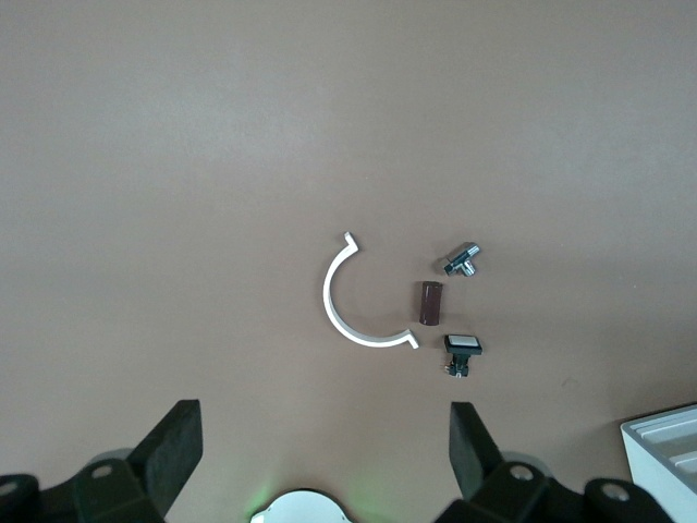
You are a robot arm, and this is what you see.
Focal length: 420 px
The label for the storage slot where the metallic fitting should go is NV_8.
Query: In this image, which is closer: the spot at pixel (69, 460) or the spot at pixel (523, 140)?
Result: spot at pixel (523, 140)
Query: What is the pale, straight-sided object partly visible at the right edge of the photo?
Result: A white tray or bin
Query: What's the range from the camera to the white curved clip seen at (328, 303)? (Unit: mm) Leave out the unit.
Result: 628
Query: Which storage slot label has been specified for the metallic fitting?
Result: The metallic fitting should go in the storage slot labelled NV_8.
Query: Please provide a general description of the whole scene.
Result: Several small items lie on a plain greyish-brown surface: a white curved strip, a dark brown cylindrical piece, a shiny metallic fitting and a black part with a pale top. The black fingers of a gripper appear at the lower edge, with a white rounded object between them. Part of a white container is visible at the right.
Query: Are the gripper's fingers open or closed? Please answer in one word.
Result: Open
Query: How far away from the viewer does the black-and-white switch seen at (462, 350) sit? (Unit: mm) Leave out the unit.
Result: 617
